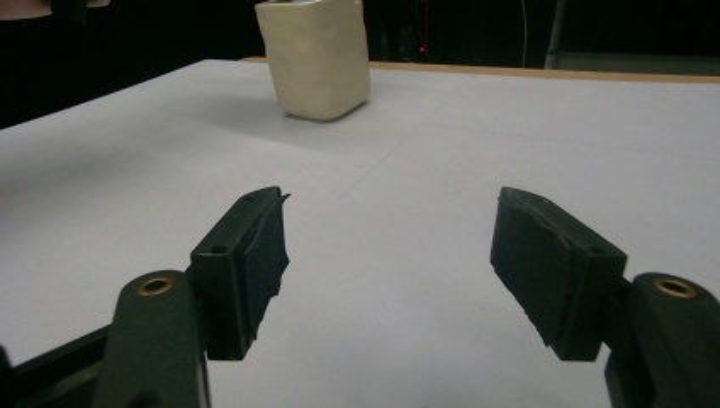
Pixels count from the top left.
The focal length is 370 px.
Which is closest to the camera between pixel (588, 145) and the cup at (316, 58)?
pixel (588, 145)
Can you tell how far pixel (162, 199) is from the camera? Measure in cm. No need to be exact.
approx. 28 cm
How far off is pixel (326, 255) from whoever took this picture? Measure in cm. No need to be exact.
approx. 21 cm
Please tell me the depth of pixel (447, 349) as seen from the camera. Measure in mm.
approx. 152 mm
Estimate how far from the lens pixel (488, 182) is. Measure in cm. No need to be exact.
approx. 25 cm
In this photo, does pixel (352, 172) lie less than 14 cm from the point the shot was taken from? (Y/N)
N
